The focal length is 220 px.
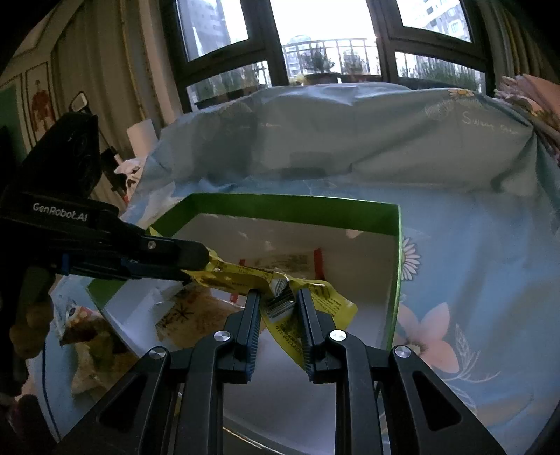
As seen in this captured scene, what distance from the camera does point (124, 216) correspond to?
46.6cm

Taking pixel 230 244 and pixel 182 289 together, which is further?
pixel 230 244

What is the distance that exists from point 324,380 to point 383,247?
0.15m

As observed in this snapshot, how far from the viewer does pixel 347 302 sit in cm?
13.7

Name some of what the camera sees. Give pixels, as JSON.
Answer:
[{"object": "blue floral cloth", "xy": [472, 280]}]

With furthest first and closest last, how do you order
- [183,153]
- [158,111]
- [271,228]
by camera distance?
[158,111] → [183,153] → [271,228]

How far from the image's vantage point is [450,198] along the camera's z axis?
268mm

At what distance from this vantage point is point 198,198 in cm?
28.3

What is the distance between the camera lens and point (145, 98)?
0.91m

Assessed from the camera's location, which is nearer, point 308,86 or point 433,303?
point 433,303

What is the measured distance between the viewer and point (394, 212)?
173mm

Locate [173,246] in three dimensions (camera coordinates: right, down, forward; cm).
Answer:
(-6.0, 0.4, 11.4)

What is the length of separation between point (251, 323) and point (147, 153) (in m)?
1.24

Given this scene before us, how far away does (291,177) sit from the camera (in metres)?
0.42

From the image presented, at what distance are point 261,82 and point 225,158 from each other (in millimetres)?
813

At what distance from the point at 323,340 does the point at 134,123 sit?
152.3cm

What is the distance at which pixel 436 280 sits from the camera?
170 mm

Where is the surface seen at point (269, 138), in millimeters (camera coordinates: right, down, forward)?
(-20, -230, 458)
